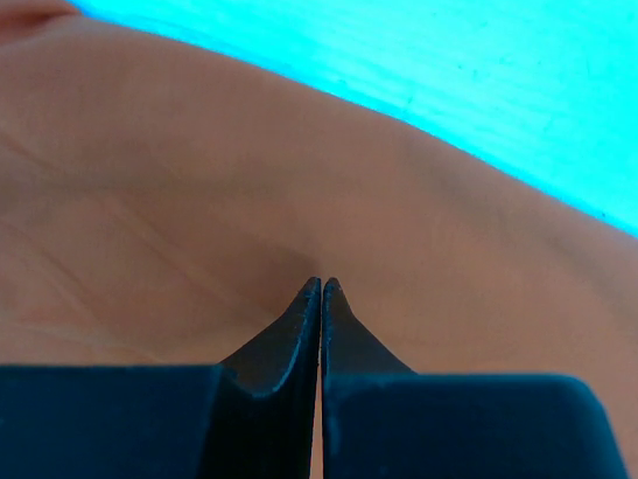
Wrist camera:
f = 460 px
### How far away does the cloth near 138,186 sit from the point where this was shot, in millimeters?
142 mm

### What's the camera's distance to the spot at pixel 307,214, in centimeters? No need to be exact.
15 cm

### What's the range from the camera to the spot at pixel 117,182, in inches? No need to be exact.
6 in

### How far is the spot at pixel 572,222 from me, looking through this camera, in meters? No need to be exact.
0.16 m

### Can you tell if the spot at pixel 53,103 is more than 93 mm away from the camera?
yep

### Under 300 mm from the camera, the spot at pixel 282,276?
yep

